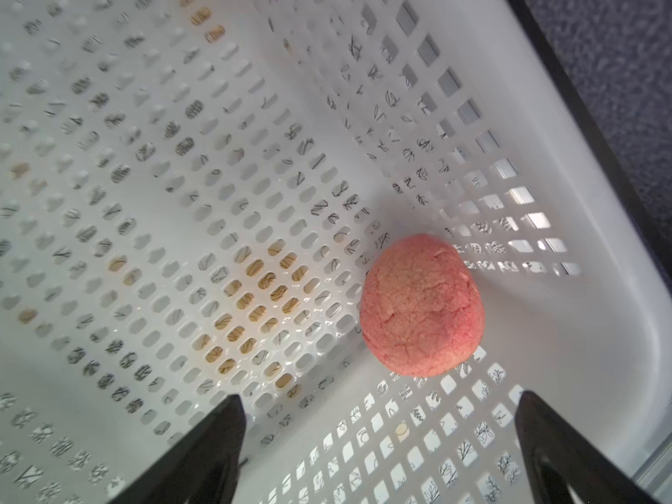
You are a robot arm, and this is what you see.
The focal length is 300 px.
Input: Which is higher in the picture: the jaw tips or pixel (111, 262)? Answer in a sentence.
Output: In the picture, pixel (111, 262) appears higher than the jaw tips.
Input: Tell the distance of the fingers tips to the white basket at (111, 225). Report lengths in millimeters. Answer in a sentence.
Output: The distance from the fingertips to the white basket at (111, 225) is 163mm.
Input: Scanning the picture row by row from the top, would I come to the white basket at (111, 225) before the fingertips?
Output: Yes.
